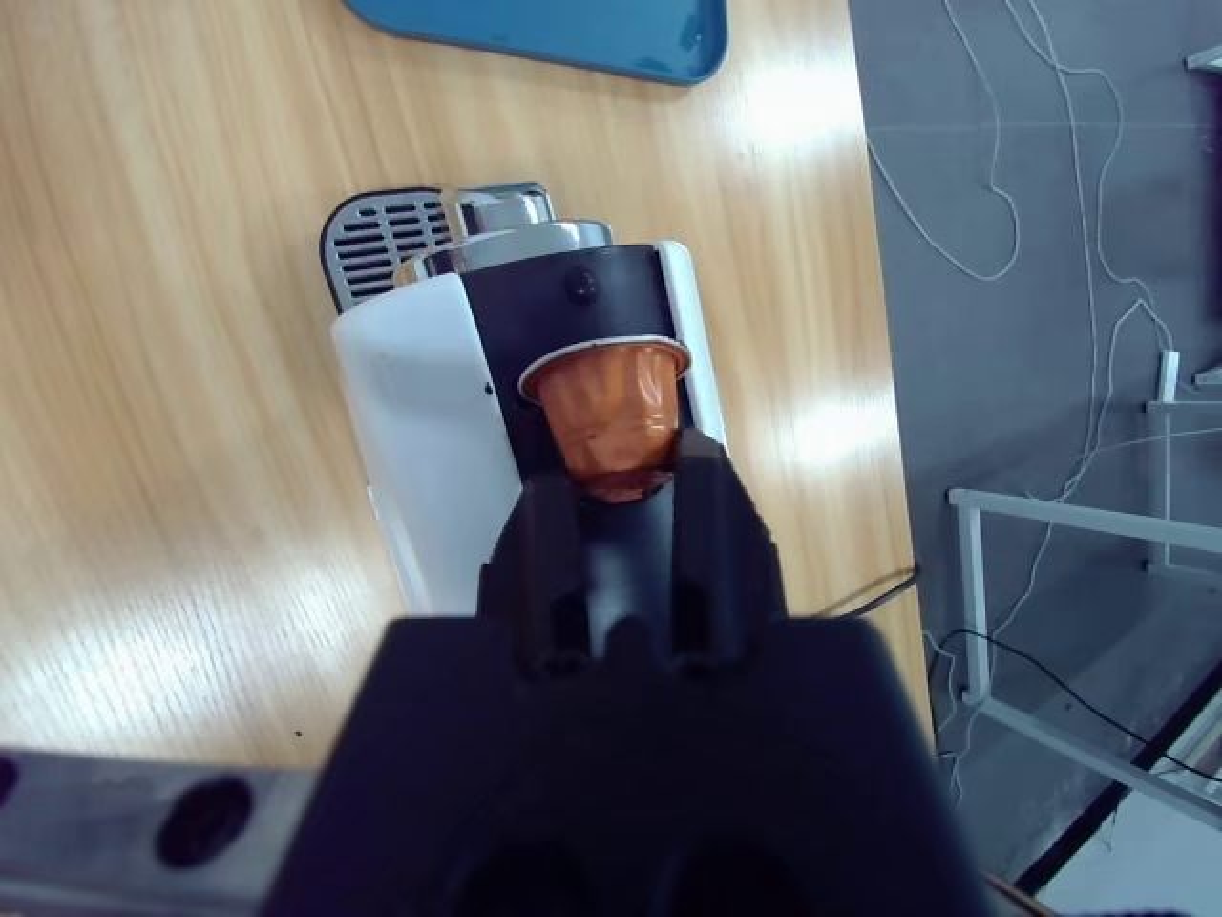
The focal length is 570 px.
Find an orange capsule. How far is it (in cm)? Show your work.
Pixel: (608, 413)
Edge pixels: (605, 341), (605, 499)
Span in pixels = 499 − 341 = 158 px
Physical span ≈ 3.2 cm
Distance from the camera = focal length × physical span / span in pixels = 570 × 3.2 / 158 = 11.5 cm
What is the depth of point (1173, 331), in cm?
227.1
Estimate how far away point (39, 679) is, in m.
0.256
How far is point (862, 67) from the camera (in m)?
1.387
